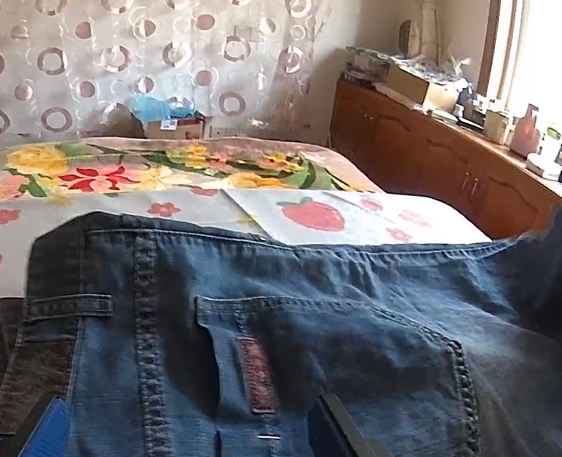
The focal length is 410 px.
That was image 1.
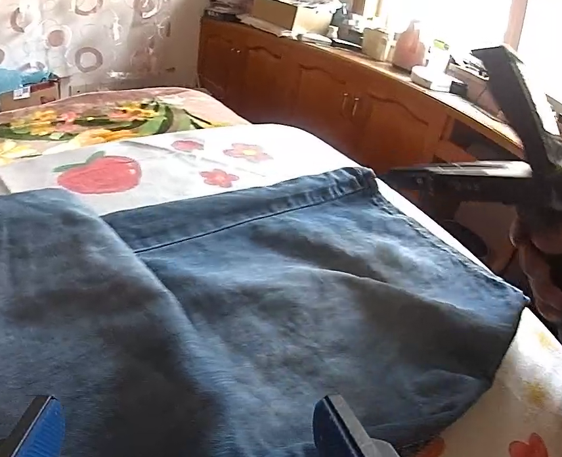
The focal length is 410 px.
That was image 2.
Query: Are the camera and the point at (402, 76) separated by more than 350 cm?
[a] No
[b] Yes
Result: a
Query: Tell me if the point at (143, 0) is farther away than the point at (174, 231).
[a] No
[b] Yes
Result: b
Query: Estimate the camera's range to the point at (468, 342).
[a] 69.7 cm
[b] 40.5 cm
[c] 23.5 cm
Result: c
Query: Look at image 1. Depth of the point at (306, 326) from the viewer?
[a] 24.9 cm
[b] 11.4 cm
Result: a
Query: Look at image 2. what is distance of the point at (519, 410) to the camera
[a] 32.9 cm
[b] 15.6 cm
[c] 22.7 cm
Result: c
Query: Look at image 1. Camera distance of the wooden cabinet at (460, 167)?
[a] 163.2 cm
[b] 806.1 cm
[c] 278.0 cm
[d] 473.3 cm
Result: a
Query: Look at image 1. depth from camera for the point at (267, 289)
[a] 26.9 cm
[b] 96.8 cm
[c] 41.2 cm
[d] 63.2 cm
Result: a
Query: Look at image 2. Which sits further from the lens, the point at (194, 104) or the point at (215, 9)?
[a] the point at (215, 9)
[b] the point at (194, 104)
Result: a
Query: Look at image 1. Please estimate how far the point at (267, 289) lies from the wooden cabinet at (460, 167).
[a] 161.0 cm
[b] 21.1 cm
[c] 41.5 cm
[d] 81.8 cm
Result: a
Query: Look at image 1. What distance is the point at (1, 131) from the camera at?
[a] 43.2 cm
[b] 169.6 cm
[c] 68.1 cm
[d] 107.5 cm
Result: b
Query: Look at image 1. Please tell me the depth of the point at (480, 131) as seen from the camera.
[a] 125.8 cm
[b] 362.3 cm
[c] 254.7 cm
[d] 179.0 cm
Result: d
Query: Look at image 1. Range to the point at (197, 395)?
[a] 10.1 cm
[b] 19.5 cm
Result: b
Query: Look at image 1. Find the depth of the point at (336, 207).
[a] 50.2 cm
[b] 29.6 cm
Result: a
